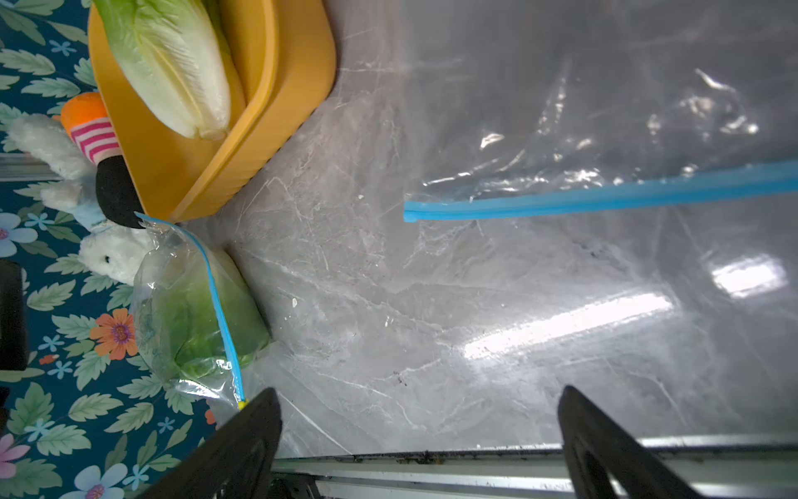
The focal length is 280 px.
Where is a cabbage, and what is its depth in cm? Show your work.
Location: (162, 33)
Edges: (124, 75), (222, 58)
Span in the image = sqrt((222 - 124)^2 + (75 - 58)^2) = 99 px
Physical span ≈ 8.4 cm
Depth = focal length * physical span / span in the image = 280 * 8.4 / 99 = 23.8 cm
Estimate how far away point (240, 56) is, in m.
0.294
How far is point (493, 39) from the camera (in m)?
0.168
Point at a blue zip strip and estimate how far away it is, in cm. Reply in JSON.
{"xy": [649, 194], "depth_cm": 14.5}
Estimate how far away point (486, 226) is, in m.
0.195
